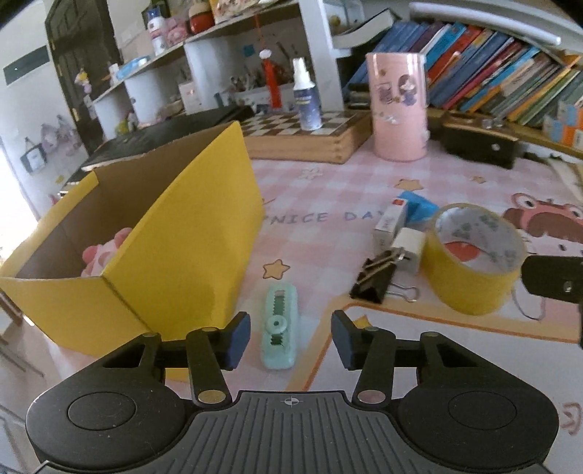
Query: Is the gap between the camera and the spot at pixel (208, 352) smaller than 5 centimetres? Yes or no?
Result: no
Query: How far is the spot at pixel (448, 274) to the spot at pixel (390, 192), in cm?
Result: 16.8 centimetres
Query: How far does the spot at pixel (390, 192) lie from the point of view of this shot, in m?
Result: 0.318 metres
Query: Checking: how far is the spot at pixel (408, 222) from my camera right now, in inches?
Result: 9.9 inches
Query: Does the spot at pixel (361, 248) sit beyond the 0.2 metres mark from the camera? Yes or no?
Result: yes
